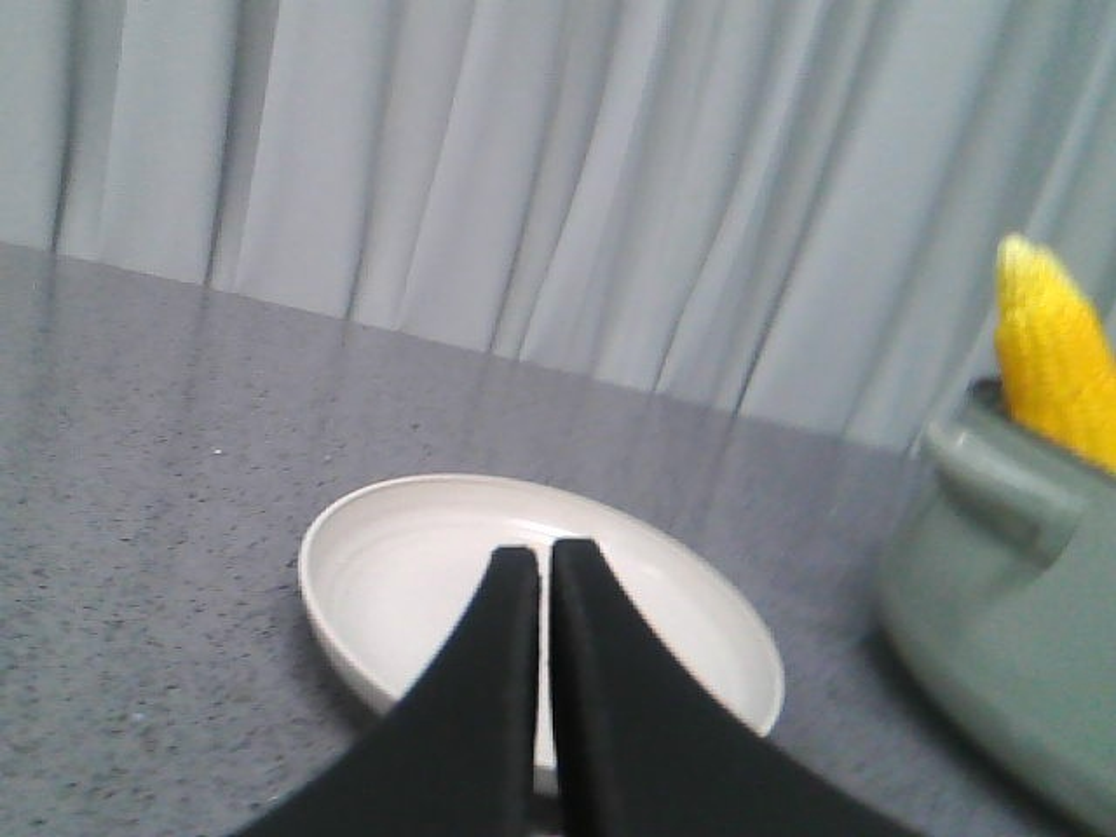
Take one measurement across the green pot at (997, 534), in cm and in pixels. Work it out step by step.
Actual size ~ 17.8 cm
Edges: (997, 384), (997, 759)
Size in pixels = 759 - 384 = 375 px
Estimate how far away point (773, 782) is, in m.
0.065
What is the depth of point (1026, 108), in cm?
77.3
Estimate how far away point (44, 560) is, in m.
0.333
